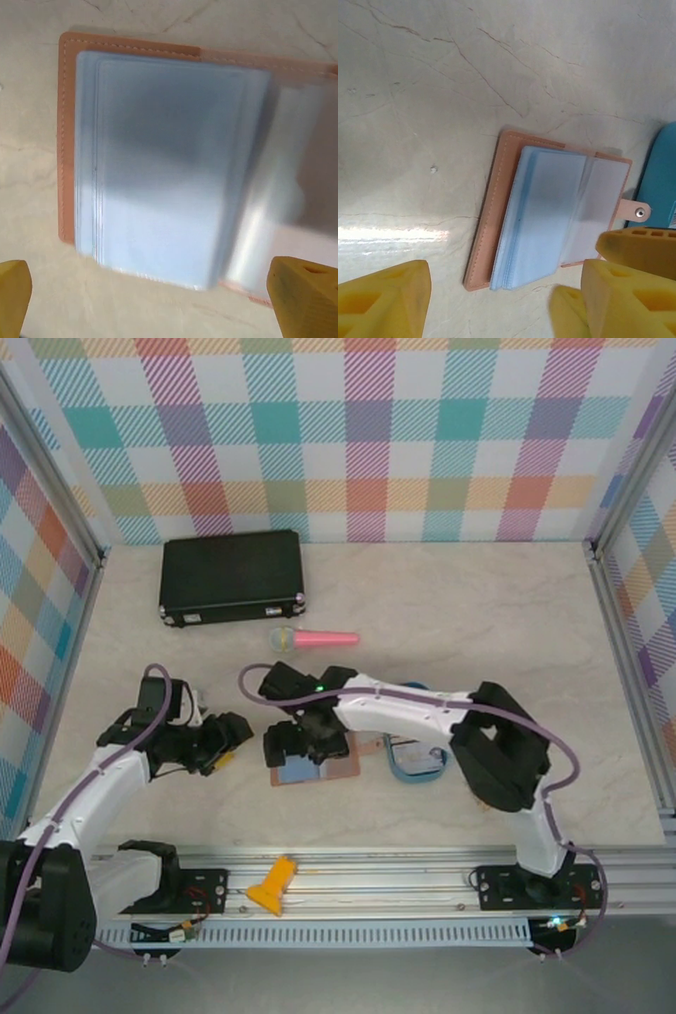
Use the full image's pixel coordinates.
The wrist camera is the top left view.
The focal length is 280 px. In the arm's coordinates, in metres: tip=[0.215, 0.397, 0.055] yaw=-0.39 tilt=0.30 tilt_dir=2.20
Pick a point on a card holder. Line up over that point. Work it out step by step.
Card holder: pixel (154, 162)
Going straight down, the gripper lands at: (165, 231)
Offset right in the picture: about -0.005 m
Offset up in the picture: about 0.031 m
Picture right, in the arm's axes = (cos(yaw), sin(yaw)) = (cos(-0.39), sin(-0.39)) = (0.925, -0.380)
Picture up, in the arm's axes = (-sin(yaw), cos(yaw)) = (0.380, 0.925)
Move = offset right * picture right + offset up * picture up = -0.005 * (0.925, -0.380) + 0.031 * (0.380, 0.925) = (0.007, 0.031) m
Goal = tip + move = (0.215, 0.397) + (0.007, 0.031) = (0.222, 0.428) m
Length of the move = sqrt(0.007^2 + 0.031^2) = 0.032 m
Lined up to begin with (within 0.02 m)? 0.032 >= 0.02, so no
